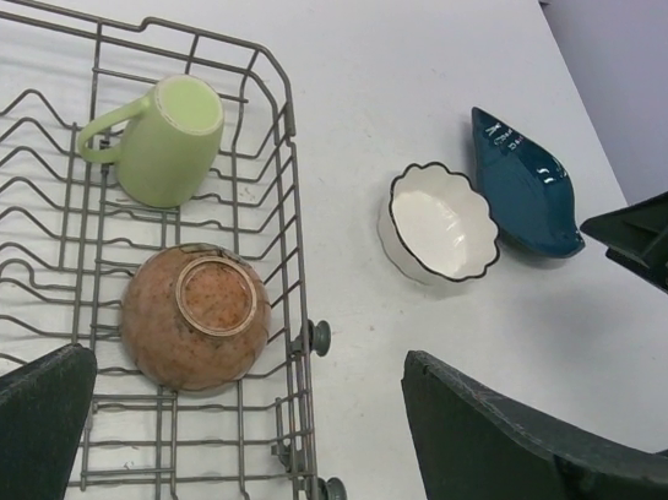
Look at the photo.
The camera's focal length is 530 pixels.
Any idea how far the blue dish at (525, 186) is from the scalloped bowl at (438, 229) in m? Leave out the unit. 0.159
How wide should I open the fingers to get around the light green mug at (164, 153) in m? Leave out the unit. 0.085
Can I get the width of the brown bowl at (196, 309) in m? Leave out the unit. 0.118
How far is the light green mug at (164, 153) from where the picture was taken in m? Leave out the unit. 0.429
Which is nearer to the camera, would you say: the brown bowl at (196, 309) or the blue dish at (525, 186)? brown bowl
